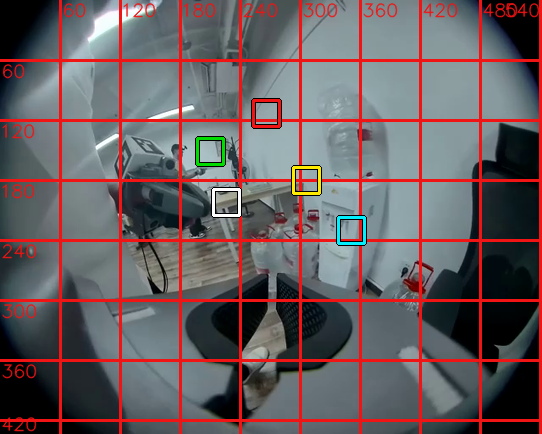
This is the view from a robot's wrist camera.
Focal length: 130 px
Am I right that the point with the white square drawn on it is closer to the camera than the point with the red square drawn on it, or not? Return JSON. {"answer": true}
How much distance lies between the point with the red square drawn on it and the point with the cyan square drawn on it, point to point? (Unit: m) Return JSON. {"answer_m": 2.17}
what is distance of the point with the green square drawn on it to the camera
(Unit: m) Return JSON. {"answer_m": 3.91}
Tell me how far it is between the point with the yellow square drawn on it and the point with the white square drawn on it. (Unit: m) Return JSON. {"answer_m": 0.87}
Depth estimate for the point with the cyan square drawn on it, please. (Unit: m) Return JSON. {"answer_m": 0.58}
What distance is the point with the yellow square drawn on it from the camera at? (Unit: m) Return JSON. {"answer_m": 1.35}
